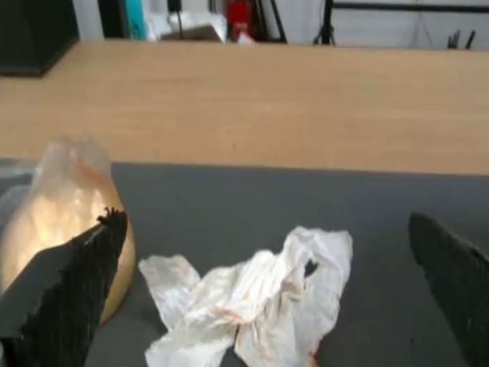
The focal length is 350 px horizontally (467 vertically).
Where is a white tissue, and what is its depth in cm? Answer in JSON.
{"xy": [281, 312], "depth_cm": 20.6}
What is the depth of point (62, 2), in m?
0.48
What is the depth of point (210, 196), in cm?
29.7
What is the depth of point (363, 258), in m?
0.25
